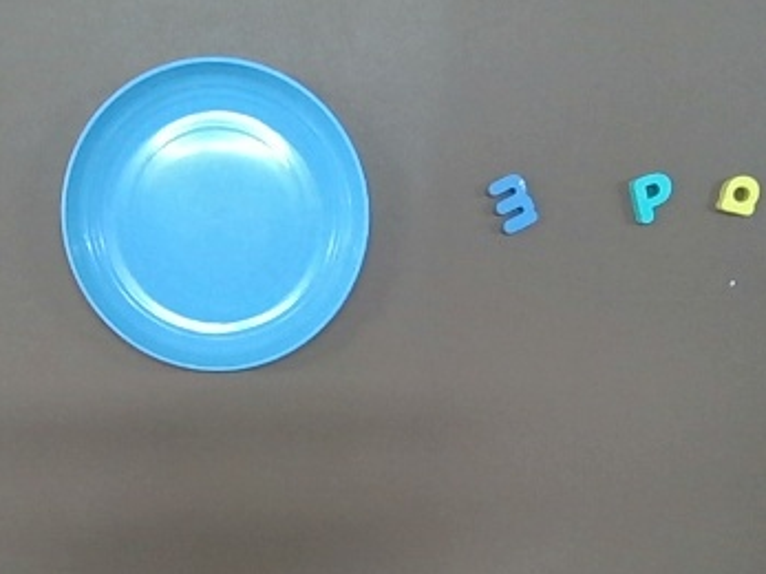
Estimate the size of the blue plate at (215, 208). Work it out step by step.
True span ≈ 19.7 cm
Opposite edges: (215, 58), (215, 369)
Span in the image = 369 - 58 = 311 px
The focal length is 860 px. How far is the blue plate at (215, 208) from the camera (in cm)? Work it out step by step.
Distance from the camera = focal length · true span / span in the image = 860 · 19.7 / 311 = 54.5 cm
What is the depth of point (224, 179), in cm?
56.2
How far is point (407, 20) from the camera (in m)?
0.549
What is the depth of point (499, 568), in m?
0.645
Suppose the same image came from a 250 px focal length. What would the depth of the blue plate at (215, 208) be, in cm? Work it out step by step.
Distance from the camera = focal length · true span / span in the image = 250 · 19.7 / 311 = 15.8 cm
